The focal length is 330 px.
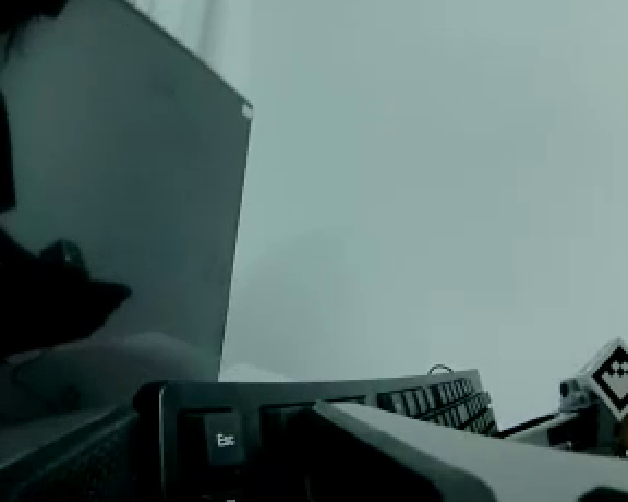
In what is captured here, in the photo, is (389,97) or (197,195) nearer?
(197,195)

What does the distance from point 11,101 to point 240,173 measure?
254 millimetres

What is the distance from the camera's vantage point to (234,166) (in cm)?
33.9

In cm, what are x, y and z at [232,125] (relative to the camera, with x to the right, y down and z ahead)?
(-8.1, -13.3, 32.4)

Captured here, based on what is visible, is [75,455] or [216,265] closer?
[75,455]

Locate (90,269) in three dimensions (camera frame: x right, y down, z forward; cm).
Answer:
(-14.0, 1.3, 17.7)

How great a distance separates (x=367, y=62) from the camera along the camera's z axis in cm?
77.5

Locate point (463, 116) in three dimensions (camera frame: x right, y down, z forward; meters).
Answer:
(0.347, -0.296, 0.722)

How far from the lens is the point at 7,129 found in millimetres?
112

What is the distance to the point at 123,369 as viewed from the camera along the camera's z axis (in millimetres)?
216

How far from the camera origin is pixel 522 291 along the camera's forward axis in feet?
2.258

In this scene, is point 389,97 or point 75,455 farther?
point 389,97

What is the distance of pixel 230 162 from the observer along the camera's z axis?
0.329 metres

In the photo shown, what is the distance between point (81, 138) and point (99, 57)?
0.181 feet

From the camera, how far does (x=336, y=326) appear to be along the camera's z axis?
2.556ft

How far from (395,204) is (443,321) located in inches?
10.90

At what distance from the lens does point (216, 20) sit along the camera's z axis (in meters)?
0.602

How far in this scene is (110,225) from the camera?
0.621 ft

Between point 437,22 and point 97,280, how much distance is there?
92.0 centimetres

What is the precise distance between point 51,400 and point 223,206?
0.236m

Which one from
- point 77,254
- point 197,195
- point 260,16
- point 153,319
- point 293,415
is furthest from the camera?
point 260,16

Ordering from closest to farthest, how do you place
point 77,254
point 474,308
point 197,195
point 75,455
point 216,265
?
point 75,455 < point 77,254 < point 197,195 < point 216,265 < point 474,308

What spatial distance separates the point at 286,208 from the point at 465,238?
1.356 feet
